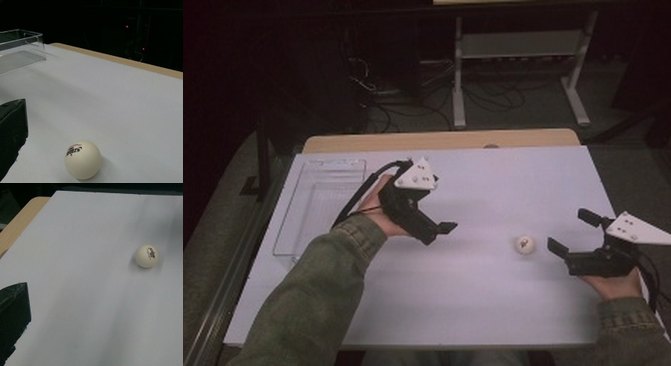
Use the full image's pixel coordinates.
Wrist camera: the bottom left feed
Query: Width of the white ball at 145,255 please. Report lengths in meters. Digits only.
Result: 0.038
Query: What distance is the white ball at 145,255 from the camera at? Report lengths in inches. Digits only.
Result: 10.9
